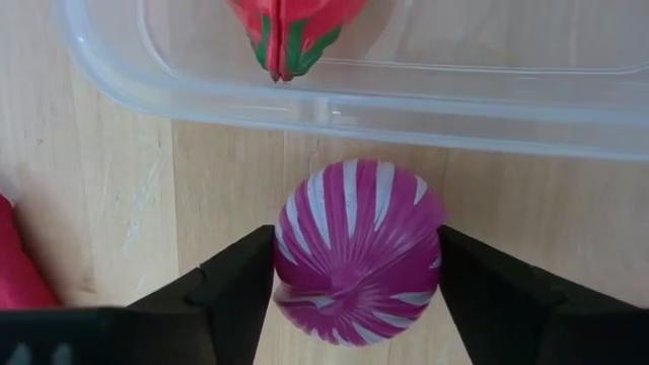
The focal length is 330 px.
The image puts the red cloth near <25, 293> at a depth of 151 mm.
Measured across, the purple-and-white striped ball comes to 47 mm.
